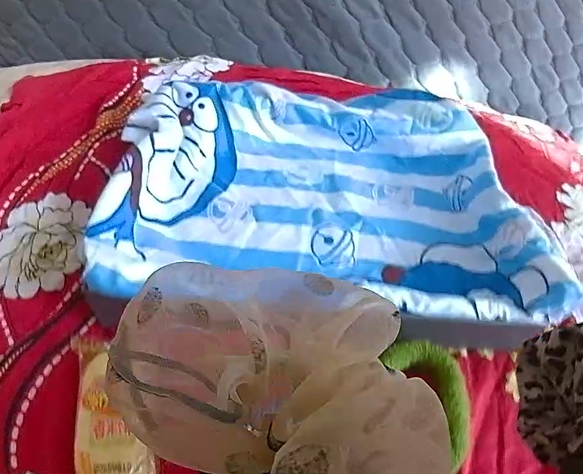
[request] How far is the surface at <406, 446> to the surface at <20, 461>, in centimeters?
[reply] Straight line: 21.6cm.
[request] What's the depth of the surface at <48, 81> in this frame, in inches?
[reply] The camera is 17.3in from the surface at <48, 81>.
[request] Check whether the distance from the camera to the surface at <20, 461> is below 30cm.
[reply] Yes.
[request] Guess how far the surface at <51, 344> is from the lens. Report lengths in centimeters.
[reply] Around 22.0cm.
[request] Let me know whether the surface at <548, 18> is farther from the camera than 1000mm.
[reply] No.
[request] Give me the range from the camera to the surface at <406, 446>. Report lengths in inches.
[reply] The depth is 2.9in.
